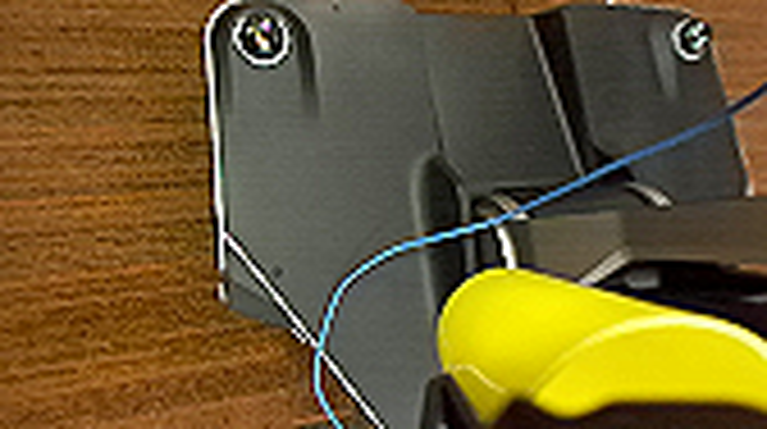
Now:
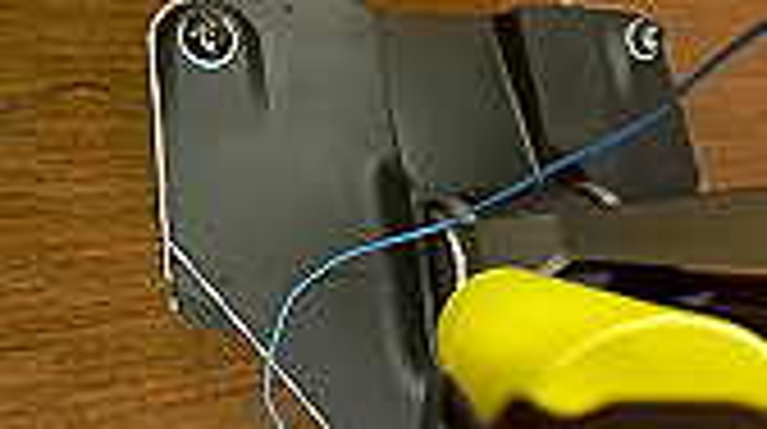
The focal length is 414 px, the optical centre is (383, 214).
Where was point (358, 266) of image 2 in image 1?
[405, 261]
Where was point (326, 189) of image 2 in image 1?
[373, 185]
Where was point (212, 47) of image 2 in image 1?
[265, 46]
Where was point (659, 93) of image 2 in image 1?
[705, 92]
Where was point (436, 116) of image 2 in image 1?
[478, 115]
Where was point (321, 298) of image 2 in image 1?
[369, 290]
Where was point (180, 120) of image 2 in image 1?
[235, 116]
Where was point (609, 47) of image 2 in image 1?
[655, 48]
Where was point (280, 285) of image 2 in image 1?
[330, 276]
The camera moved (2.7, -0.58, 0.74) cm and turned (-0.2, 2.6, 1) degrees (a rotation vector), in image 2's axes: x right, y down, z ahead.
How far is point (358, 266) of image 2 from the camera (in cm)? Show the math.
Match in image 1: (405, 261)
Lens distortion: small
Without the rotation = (405, 261) rotated by (0.2, -2.6, -1) degrees = (387, 259)
Disparity in x = 387 - 358 = 29 px
Pixels from centre = 387 - 383 = 4 px
Depth = (focal length * move right - pixels from centre * move ahead) / disparity = (414 * 2.7 - 4 * 0.74) / 29 = (1117.8 - 2.96) / 29 = 1114.84 / 29 = 38.4 cm
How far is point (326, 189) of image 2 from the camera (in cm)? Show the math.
Match in image 1: (373, 185)
Lens distortion: small
Without the rotation = (373, 185) rotated by (0.2, -2.6, -1) degrees = (354, 184)
Disparity in x = 354 - 326 = 28 px
Pixels from centre = 354 - 383 = -29 px
Depth = (focal length * move right - pixels from centre * move ahead) / disparity = (414 * 2.7 - (-29) * 0.74) / 28 = (1117.8 - (-21.46)) / 28 = 1139.26 / 28 = 40.7 cm
